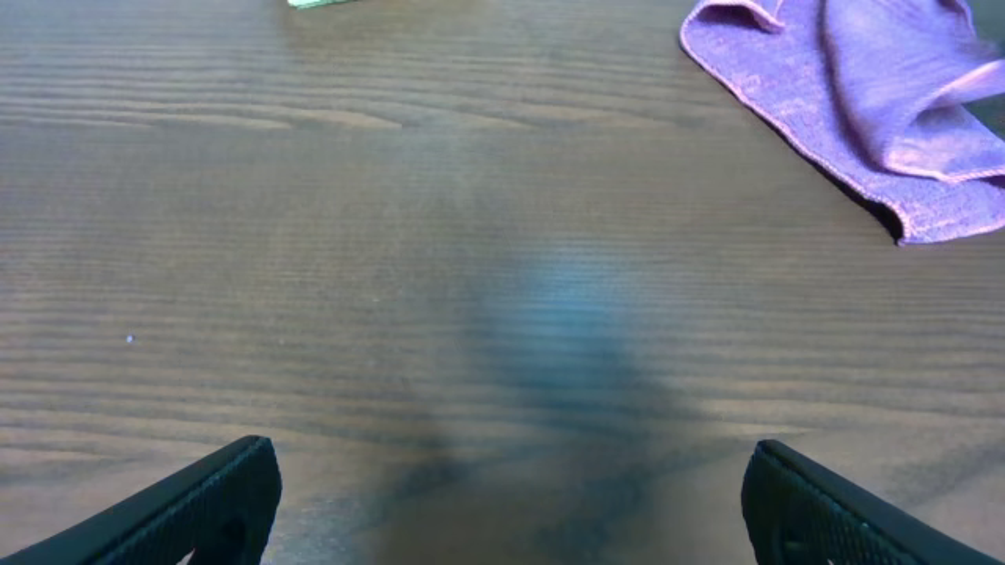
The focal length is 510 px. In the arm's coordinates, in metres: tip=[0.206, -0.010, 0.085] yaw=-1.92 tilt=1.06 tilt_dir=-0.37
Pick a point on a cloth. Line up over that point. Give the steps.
Cloth: pixel (856, 71)
Spot straight below the gripper: (491, 540)
Gap right in the image ≈ 0.210 m
Gap up in the image ≈ 0.249 m
Image right, in the arm's axes = (cos(yaw), sin(yaw)) = (cos(-1.92), sin(-1.92)) = (-0.342, -0.940)
Image up, in the arm's axes = (-sin(yaw), cos(yaw)) = (0.940, -0.342)
Move = gap right × image right + gap up × image up = 0.210 × (-0.342, -0.940) + 0.249 × (0.940, -0.342) = (0.162, -0.283) m
Goal = tip + move = (0.206, -0.010) + (0.162, -0.283) = (0.368, -0.293) m
Length of the move = √(0.162² + (-0.283)²) = 0.326 m
Lined up before the move (within 0.02 m)? 0.326 ≥ 0.02, so no
